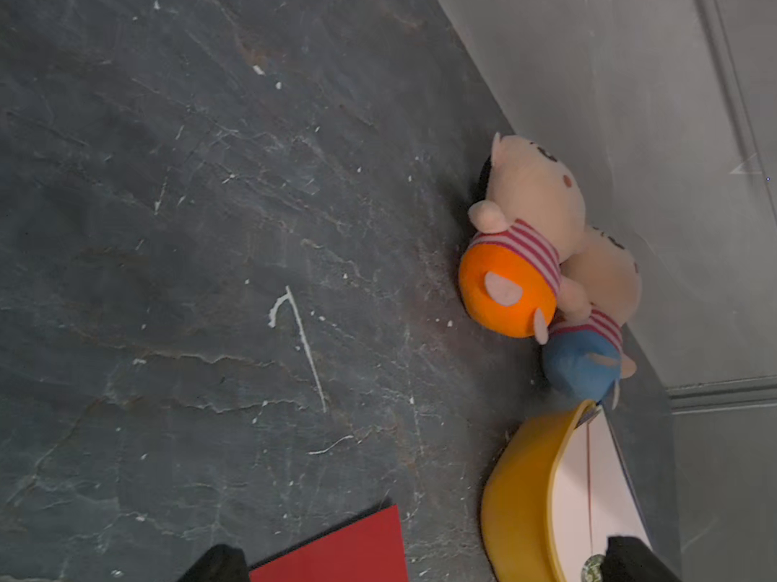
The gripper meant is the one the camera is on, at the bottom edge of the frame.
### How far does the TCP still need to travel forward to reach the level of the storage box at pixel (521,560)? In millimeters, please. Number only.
158

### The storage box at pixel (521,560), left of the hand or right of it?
right

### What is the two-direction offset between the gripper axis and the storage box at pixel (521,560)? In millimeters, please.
right: 67 / down: 210

